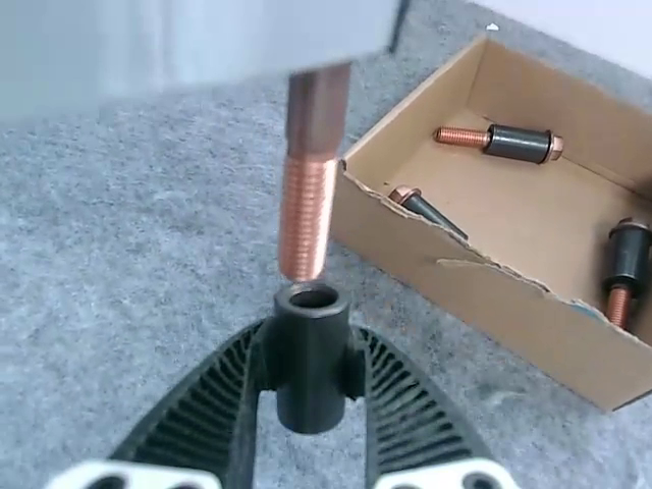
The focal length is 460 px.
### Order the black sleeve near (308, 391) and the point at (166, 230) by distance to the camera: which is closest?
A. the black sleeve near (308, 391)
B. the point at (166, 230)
A

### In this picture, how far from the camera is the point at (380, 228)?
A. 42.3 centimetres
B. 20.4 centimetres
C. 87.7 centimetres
B

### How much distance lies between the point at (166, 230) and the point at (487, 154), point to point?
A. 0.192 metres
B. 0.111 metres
A

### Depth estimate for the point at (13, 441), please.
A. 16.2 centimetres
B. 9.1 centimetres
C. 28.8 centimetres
A

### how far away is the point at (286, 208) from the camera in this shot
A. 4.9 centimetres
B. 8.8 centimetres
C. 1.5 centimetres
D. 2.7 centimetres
B

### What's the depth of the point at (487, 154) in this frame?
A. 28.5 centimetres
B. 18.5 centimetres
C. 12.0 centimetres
A

